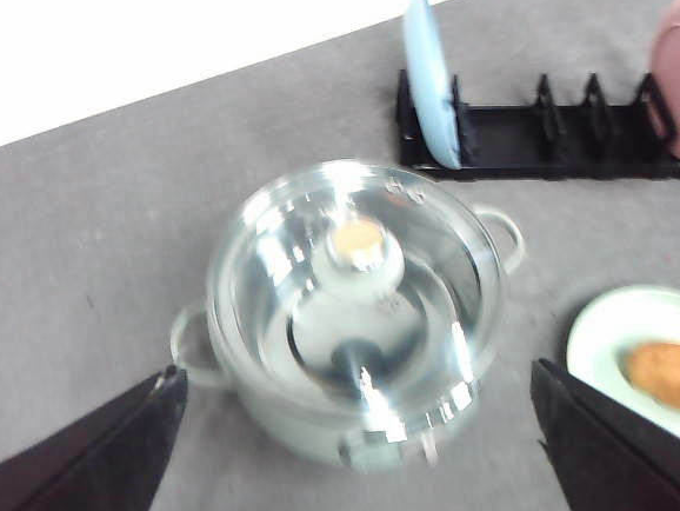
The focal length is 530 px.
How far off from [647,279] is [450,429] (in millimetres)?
332

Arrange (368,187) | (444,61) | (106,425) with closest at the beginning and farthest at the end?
(106,425), (368,187), (444,61)

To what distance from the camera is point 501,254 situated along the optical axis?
0.453m

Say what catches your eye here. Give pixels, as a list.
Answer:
- steamer (358,306)

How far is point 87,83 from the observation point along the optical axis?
72.1cm

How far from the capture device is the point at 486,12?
2.854 ft

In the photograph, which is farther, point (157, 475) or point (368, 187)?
point (368, 187)

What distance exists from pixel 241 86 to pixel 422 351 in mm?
487

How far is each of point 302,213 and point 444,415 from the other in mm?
218

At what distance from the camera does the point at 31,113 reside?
2.362ft

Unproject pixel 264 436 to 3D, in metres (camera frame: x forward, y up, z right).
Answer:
(0.512, -0.170, -0.071)

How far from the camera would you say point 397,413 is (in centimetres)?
37.4

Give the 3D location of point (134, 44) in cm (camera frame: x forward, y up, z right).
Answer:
(70.7, 27.5, -26.6)

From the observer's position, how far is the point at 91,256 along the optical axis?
633 millimetres

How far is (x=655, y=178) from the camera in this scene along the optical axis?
667mm

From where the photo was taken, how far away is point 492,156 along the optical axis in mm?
686

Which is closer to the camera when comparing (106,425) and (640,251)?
(106,425)

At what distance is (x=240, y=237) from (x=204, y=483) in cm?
22.5
